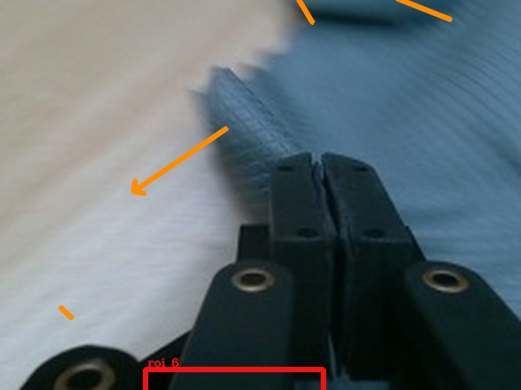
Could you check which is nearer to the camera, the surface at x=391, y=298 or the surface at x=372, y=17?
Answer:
surface at x=391, y=298
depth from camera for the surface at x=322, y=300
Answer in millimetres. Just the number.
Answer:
79
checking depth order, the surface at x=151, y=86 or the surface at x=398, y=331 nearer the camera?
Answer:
surface at x=398, y=331
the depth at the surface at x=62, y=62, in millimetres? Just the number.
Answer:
168
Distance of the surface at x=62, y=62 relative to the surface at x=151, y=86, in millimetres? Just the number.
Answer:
33
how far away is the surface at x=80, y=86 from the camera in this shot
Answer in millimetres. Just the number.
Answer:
163
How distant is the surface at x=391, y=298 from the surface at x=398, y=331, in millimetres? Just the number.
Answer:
5
